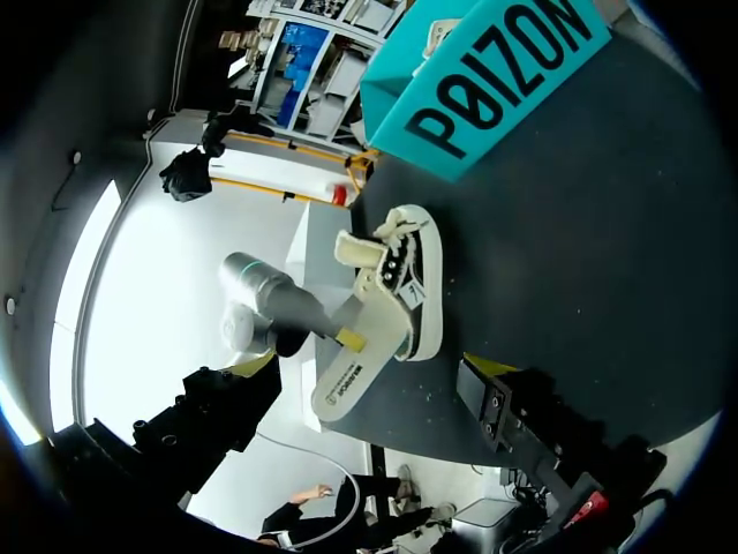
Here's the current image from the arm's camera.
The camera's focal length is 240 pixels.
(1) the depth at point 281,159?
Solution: 7 feet
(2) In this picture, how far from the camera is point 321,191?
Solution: 8 feet
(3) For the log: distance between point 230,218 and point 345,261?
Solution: 6 feet
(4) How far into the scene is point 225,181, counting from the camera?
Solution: 5 feet
